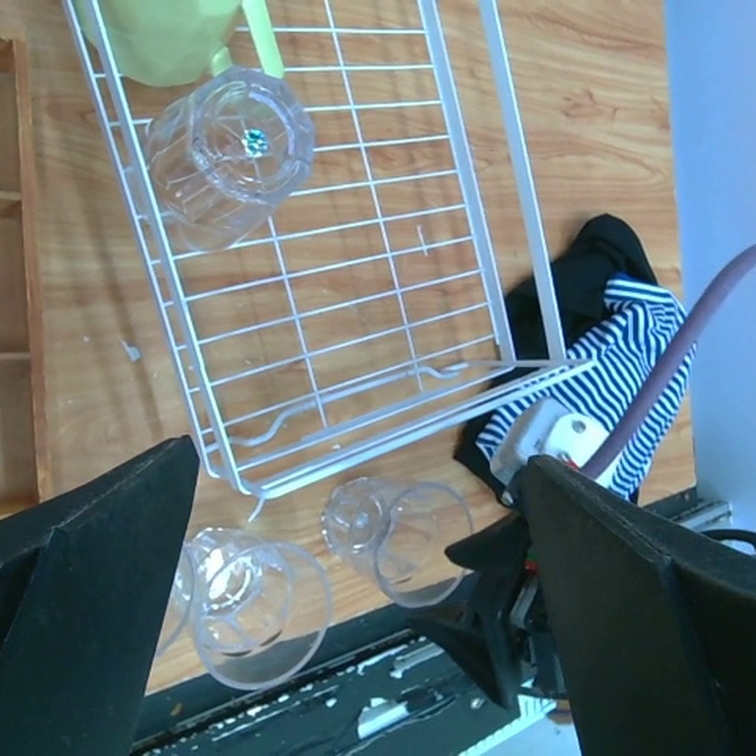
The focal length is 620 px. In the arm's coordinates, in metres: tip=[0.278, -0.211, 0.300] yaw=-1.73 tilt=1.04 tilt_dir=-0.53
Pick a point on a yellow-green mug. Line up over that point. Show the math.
Yellow-green mug: at (167, 43)
Spot straight below the gripper: (127, 431)
Gap right in the image ≈ -0.011 m (measured in the arm's xy plane; from this camera angle, the point appears right of the landing spot)
Gap up in the image ≈ 0.200 m
Image right, in the arm's axes = (cos(yaw), sin(yaw)) = (cos(-1.73), sin(-1.73)) = (-0.159, -0.987)
Image up, in the arm's axes = (-sin(yaw), cos(yaw)) = (0.987, -0.159)
Move = gap right × image right + gap up × image up = -0.011 × (-0.159, -0.987) + 0.200 × (0.987, -0.159) = (0.199, -0.021) m
Target = tip + move = (0.278, -0.211) + (0.199, -0.021) = (0.477, -0.232) m
Length of the move = √(0.199² + (-0.021)²) = 0.200 m
Lined up before the move (within 0.02 m)? 0.200 ≥ 0.02, so no
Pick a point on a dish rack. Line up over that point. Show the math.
Dish rack: at (339, 337)
Spot straight below the gripper: (127, 431)
Gap right in the image ≈ 0.152 m
Gap up in the image ≈ 0.075 m
Image right, in the arm's axes = (cos(yaw), sin(yaw)) = (cos(-1.73), sin(-1.73)) = (-0.159, -0.987)
Image up, in the arm's axes = (-sin(yaw), cos(yaw)) = (0.987, -0.159)
Move = gap right × image right + gap up × image up = 0.152 × (-0.159, -0.987) + 0.075 × (0.987, -0.159) = (0.050, -0.162) m
Target = tip + move = (0.278, -0.211) + (0.050, -0.162) = (0.328, -0.373) m
Length of the move = √(0.050² + (-0.162)²) = 0.170 m
Lined up before the move (within 0.02 m)? 0.170 ≥ 0.02, so no
